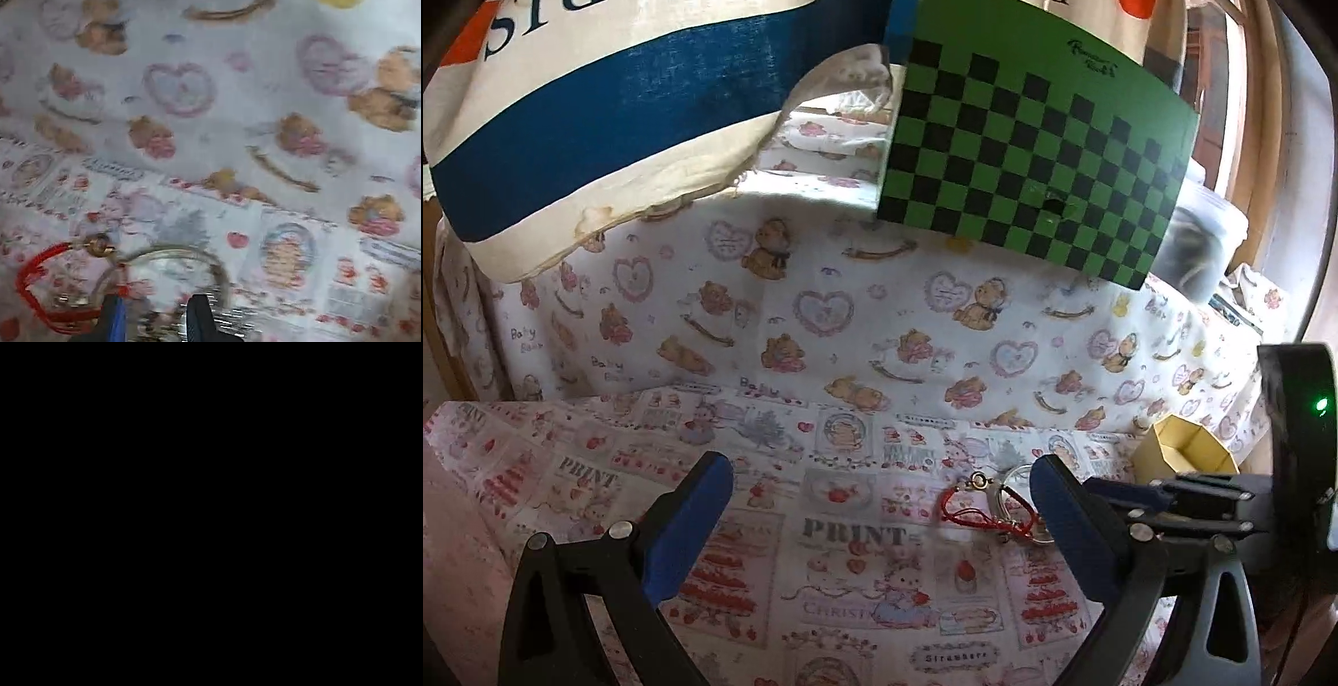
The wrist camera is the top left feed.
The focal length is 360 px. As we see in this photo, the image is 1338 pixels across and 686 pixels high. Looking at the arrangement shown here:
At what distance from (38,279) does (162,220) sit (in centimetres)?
7.3

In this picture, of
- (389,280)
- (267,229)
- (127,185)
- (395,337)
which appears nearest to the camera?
(395,337)

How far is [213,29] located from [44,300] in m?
0.147

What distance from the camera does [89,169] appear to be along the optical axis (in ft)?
0.721

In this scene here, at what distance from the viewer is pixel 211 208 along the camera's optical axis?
0.197m

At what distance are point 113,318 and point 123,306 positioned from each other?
0.011 metres

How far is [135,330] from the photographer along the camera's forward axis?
14.6 cm

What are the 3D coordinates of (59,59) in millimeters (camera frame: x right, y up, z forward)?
(-81, 64, 183)

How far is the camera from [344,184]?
0.557 feet

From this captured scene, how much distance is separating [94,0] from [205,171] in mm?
110

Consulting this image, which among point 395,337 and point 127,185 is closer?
point 395,337

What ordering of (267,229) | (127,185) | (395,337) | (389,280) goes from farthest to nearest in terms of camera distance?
1. (127,185)
2. (267,229)
3. (389,280)
4. (395,337)

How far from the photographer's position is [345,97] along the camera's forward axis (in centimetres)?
14.0

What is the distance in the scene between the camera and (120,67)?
174mm

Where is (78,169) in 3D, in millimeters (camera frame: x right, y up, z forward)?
(-84, 2, 220)

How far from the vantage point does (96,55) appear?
0.568ft

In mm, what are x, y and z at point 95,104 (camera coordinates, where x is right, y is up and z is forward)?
(-65, 39, 199)

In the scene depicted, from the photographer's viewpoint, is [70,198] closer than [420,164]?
No

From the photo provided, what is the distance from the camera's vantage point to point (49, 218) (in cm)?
19.1

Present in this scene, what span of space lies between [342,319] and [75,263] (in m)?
0.133

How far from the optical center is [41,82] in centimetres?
20.1

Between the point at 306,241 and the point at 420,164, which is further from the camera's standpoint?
the point at 306,241

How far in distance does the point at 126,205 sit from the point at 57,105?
0.079 metres
